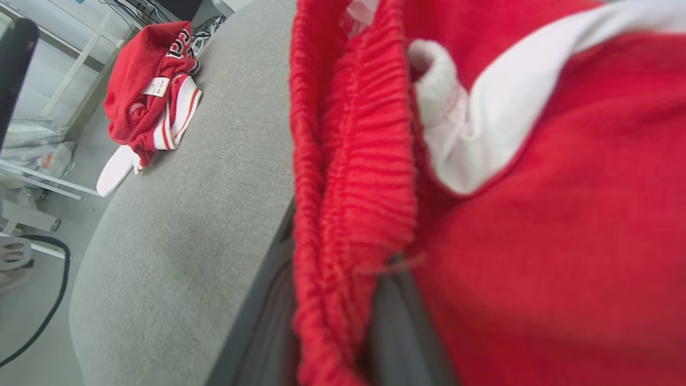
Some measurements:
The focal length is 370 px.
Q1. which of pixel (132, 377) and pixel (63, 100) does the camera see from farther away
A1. pixel (63, 100)

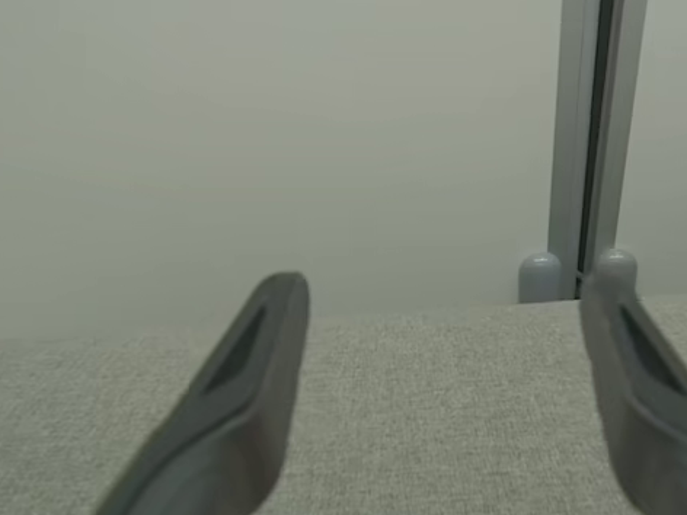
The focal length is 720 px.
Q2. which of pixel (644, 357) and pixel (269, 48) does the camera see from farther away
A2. pixel (269, 48)

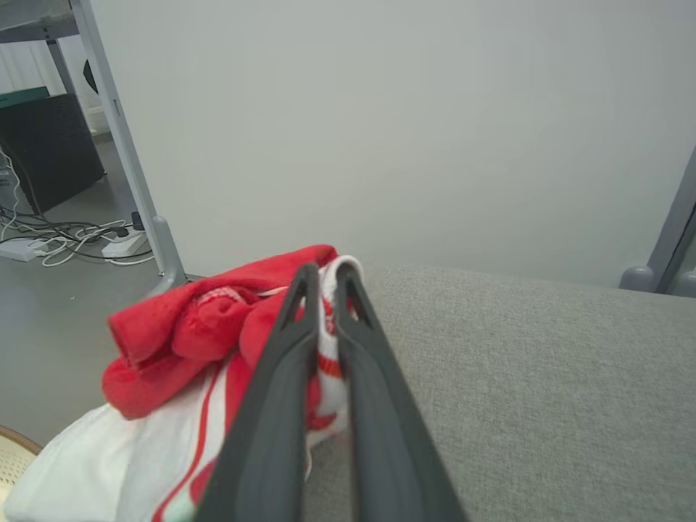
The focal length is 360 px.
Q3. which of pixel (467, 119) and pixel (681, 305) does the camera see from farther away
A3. pixel (467, 119)

